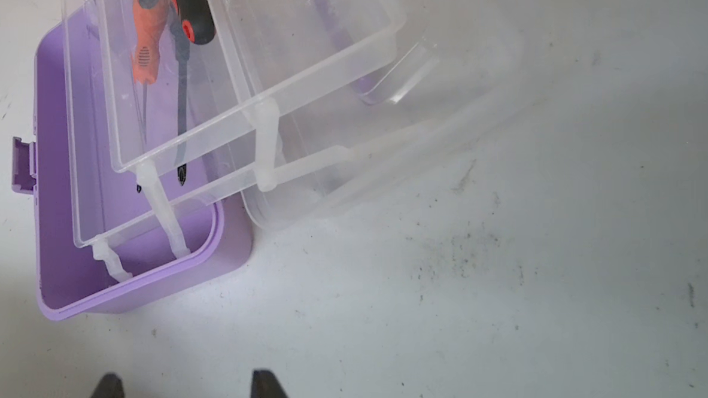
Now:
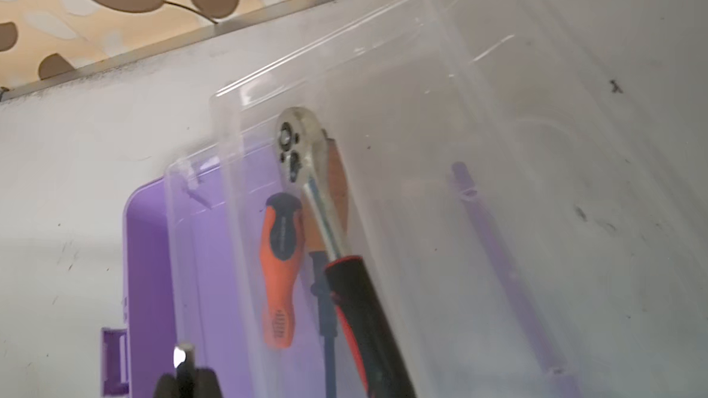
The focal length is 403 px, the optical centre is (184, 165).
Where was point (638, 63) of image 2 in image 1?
out of view
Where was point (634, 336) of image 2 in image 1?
[414, 60]
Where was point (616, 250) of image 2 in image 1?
[412, 5]
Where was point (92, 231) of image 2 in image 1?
[24, 83]
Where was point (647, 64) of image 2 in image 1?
out of view
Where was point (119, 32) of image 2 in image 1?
out of view
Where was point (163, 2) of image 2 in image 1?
out of view
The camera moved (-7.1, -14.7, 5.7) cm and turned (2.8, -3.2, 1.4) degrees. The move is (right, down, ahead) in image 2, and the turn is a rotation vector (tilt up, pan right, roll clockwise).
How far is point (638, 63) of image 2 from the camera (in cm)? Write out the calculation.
Same point in image 1: out of view, so can't triangulate
Depth ≈ 26.0 cm
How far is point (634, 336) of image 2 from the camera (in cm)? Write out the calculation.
Same point in image 1: (414, 60)
Lens distortion: small, but non-square pixels can throw off triangulation
Depth ≈ 22.0 cm
